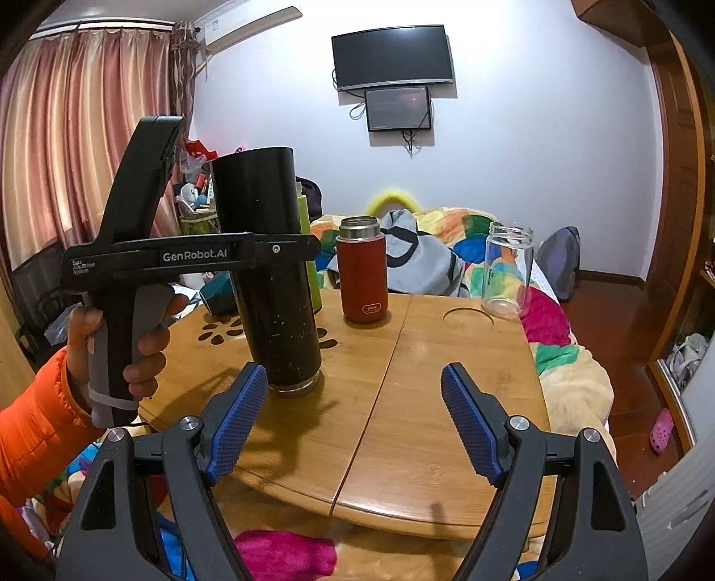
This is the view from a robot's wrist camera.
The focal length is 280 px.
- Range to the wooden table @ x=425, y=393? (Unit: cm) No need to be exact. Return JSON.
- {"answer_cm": 23}
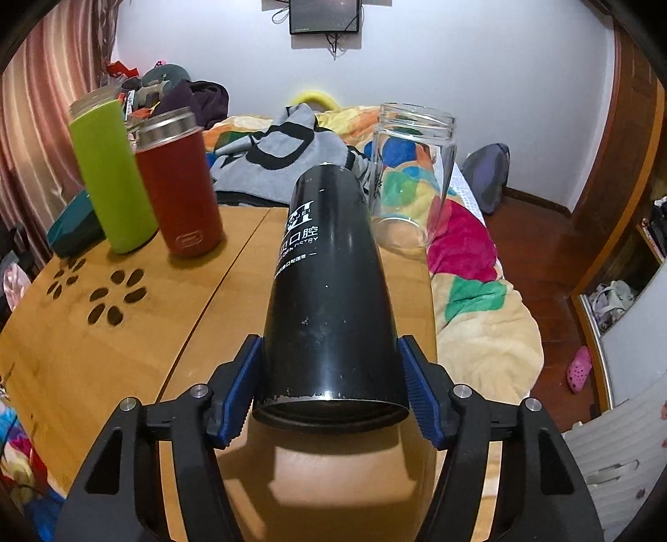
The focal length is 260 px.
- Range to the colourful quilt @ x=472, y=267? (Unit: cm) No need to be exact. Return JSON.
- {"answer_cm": 36}
